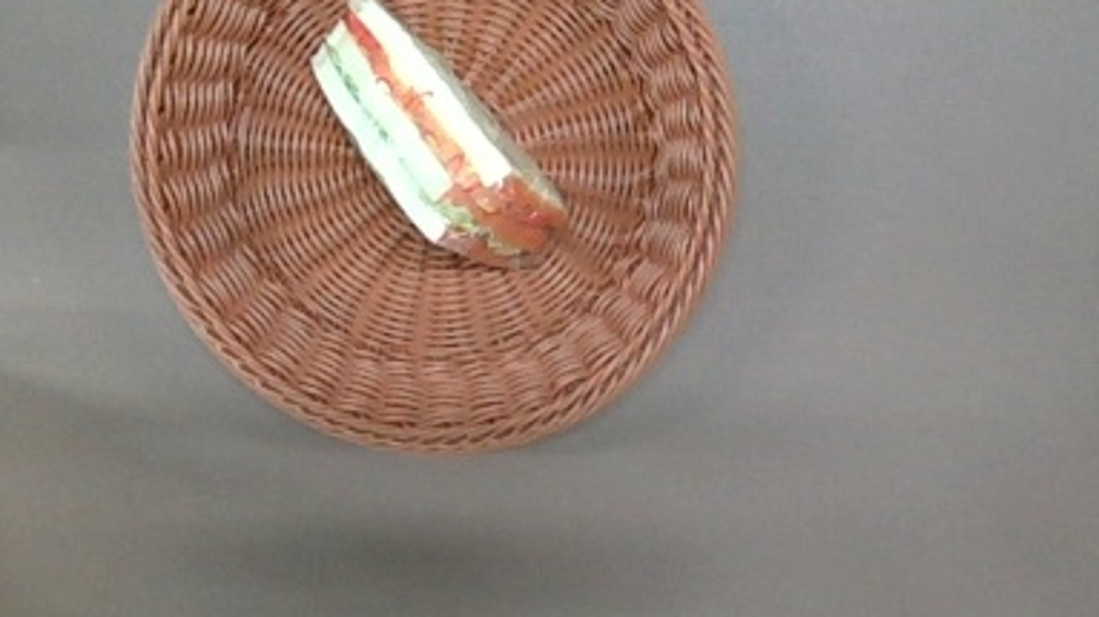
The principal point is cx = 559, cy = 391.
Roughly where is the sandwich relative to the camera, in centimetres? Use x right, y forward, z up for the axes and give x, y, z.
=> (-5.3, 48.4, 11.1)
